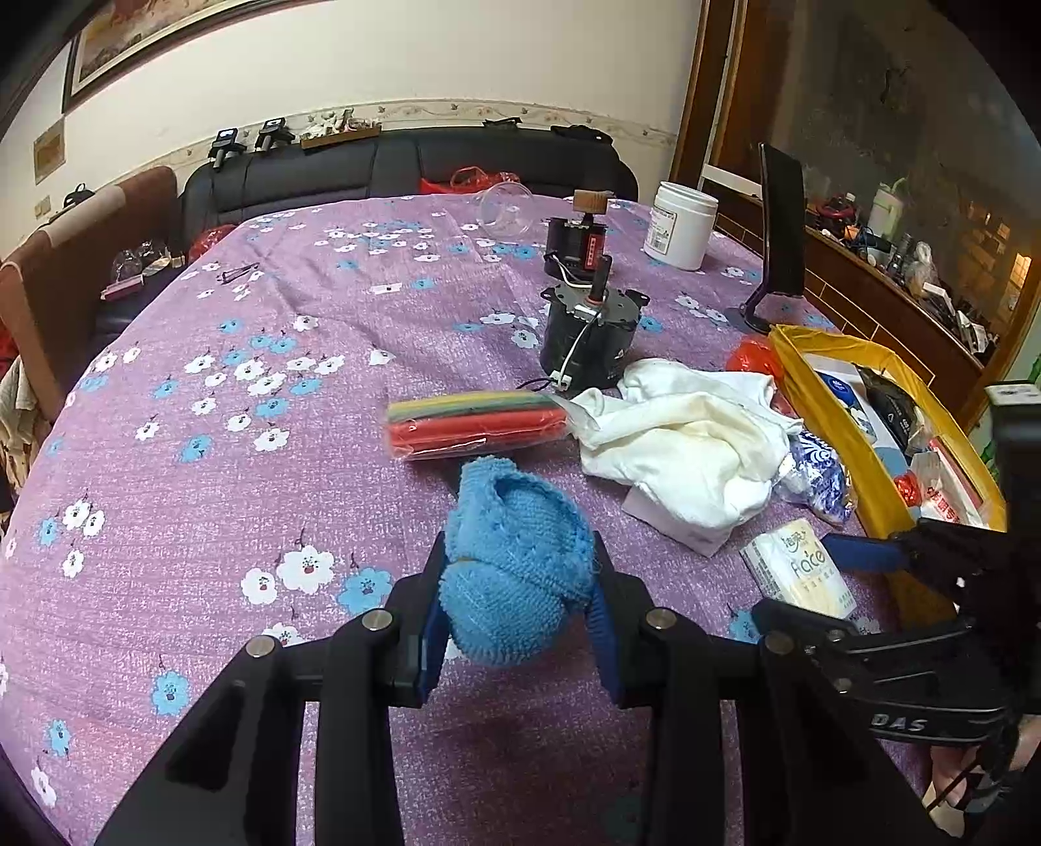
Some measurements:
Is the breadth of the blue cloth smaller than 22 mm?
no
I need to know which of the blue cloth and the table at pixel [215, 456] is farther from the camera.
the table
